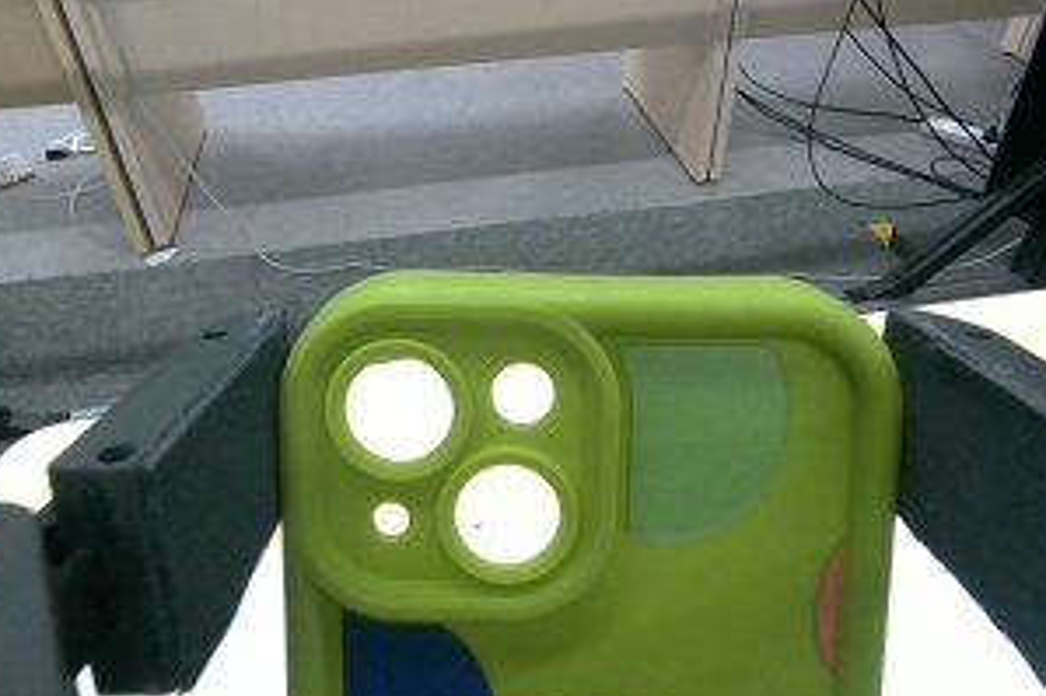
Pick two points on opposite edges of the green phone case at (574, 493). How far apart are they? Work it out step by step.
Physical size ≈ 6.6 cm
Edge pixels: (285, 493), (893, 493)
Apparent size = 893 - 285 = 608 px
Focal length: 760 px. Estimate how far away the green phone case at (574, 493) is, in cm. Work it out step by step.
Depth = focal length · physical size / apparent size = 760 · 6.6 / 608 = 8.2 cm
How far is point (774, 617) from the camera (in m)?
0.08
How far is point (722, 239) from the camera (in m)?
1.53
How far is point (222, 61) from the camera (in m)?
1.38
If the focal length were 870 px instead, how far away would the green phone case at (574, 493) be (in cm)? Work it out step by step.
Depth = focal length · physical size / apparent size = 870 · 6.6 / 608 = 9.4 cm
